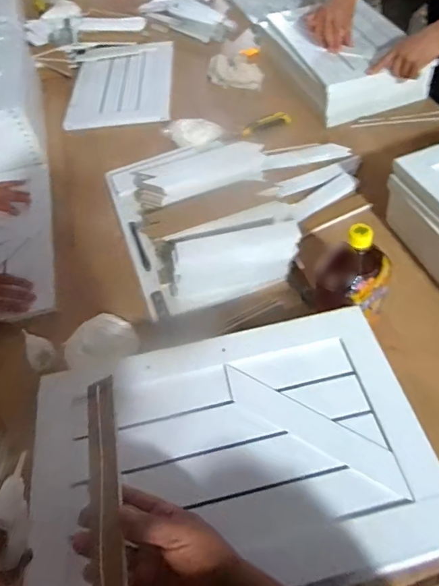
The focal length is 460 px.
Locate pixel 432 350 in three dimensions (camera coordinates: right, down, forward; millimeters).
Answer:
(328, 87, 718)

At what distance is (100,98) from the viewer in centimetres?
123.5

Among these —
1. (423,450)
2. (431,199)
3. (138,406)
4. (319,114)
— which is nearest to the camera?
(423,450)

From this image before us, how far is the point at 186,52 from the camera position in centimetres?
131.2

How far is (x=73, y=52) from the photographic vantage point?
1.344 meters

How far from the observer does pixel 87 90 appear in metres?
1.271

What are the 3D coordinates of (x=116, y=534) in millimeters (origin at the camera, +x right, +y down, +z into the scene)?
(-83, 191, 396)

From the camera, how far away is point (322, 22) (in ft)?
3.390

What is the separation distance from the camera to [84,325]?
0.759 m

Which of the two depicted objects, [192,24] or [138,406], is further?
[192,24]

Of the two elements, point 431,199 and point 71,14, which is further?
point 71,14

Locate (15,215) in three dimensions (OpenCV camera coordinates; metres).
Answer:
(-0.433, -0.167, 0.970)

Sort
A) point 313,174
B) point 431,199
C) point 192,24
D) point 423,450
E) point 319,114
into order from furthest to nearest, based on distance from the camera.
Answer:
point 192,24, point 319,114, point 313,174, point 431,199, point 423,450

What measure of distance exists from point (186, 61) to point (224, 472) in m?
1.165

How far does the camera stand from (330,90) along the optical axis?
39.15 inches

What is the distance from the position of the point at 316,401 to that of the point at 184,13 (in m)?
1.469

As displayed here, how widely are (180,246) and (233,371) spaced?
0.769ft

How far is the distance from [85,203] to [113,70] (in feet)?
1.937

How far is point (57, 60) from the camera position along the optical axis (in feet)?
4.307

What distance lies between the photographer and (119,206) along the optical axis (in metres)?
0.949

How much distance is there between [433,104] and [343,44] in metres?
0.269

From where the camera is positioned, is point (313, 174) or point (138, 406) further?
point (313, 174)

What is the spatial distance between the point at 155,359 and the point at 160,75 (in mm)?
985
